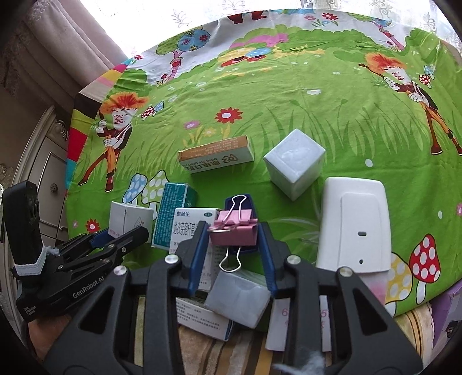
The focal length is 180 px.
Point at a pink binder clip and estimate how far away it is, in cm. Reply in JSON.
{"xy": [234, 227], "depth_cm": 11.7}
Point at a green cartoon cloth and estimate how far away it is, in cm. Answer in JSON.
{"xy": [372, 89], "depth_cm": 18.0}
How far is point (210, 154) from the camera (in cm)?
17.7
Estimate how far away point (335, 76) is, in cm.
21.2
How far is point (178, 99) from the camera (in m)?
0.303
